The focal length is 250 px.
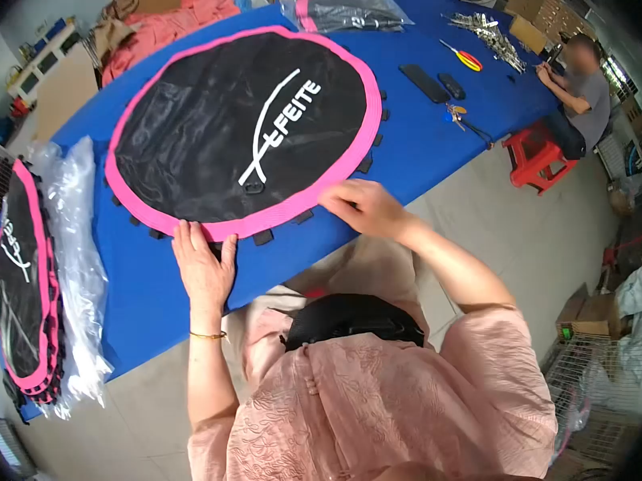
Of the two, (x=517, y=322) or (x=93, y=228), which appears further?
(x=93, y=228)

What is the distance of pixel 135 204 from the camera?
0.424 metres

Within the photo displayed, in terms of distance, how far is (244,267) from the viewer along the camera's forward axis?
1.432 ft

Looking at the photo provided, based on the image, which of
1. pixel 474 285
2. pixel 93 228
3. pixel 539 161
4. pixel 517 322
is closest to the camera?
pixel 517 322

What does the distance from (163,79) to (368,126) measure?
64.7cm

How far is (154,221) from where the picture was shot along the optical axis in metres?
0.420

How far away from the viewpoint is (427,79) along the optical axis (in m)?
0.562

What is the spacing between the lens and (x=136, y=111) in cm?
48.8

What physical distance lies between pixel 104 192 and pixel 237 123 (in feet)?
1.249

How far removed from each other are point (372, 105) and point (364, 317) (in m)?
0.468

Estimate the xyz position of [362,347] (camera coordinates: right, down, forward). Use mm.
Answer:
(51, 130, 277)

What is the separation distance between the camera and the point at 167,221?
0.422 meters

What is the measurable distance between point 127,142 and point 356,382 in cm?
71.5

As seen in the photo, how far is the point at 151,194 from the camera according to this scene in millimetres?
439

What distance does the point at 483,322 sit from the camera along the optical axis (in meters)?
0.273

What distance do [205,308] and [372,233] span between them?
11.25 inches

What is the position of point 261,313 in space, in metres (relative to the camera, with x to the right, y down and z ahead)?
(-0.133, 0.167, 0.534)

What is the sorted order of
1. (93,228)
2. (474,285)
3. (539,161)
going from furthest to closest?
(539,161), (93,228), (474,285)

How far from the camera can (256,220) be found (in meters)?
0.429

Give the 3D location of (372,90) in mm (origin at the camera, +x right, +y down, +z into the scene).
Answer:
(132, -377, 528)

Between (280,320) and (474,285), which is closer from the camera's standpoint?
(474,285)

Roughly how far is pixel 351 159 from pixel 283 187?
14.7 cm

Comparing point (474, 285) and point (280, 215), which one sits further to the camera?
point (280, 215)
